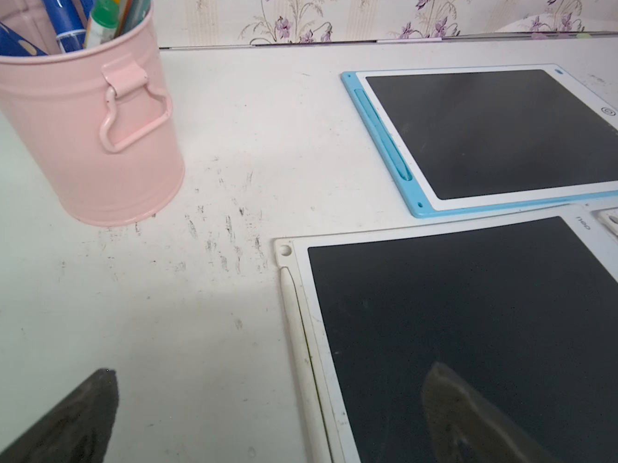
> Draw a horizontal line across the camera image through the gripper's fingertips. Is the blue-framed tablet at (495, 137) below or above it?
The blue-framed tablet at (495, 137) appears above the gripper's fingertips in the camera image.
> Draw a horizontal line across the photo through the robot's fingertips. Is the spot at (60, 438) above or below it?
In the photo, the spot at (60, 438) is below the robot's fingertips.
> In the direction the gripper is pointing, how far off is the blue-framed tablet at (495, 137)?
The blue-framed tablet at (495, 137): 22.9 cm.
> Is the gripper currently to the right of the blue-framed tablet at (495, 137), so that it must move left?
no
